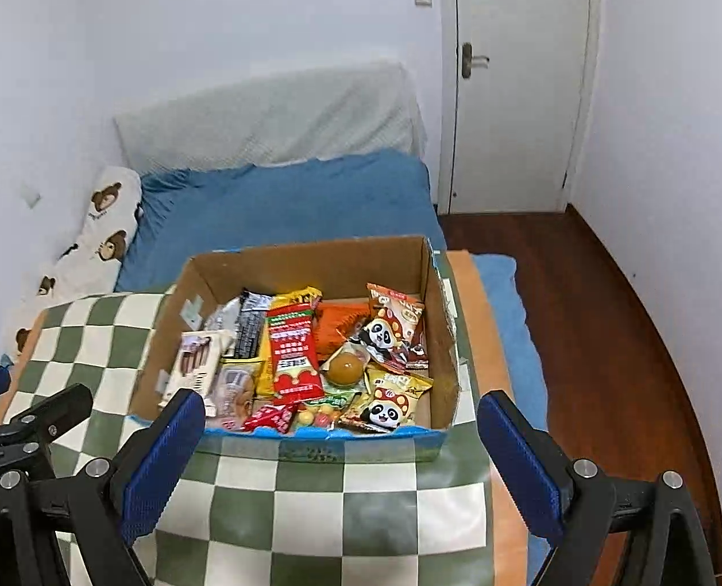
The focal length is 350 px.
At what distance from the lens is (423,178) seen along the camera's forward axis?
55.20 inches

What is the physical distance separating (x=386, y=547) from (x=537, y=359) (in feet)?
0.967

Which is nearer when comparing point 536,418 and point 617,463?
point 536,418

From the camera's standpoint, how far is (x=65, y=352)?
44.6 cm

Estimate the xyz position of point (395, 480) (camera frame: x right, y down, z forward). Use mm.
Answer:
(38, 194, 331)

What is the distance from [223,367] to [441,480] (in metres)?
0.276

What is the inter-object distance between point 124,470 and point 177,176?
1.764 m

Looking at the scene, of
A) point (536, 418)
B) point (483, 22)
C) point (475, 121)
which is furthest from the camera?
point (475, 121)

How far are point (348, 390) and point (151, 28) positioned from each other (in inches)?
68.64

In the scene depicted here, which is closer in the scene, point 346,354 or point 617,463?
point 346,354

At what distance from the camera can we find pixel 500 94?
1.419 m

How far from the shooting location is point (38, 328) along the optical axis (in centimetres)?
48.1

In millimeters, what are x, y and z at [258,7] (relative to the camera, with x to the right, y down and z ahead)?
(-410, -1222, 1104)

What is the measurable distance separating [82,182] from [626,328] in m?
2.580

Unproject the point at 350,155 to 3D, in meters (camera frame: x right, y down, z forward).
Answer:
(-0.044, -0.630, 1.544)

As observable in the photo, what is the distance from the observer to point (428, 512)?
0.306 m

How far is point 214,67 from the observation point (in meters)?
1.277

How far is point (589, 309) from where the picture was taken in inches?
56.31

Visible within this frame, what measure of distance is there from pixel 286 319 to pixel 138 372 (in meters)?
0.238

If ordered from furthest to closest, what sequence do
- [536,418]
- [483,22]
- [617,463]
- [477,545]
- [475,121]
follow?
[475,121] → [483,22] → [617,463] → [536,418] → [477,545]

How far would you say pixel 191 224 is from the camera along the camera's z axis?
126.5cm

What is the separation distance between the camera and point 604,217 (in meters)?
1.557

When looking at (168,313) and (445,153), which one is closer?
(168,313)
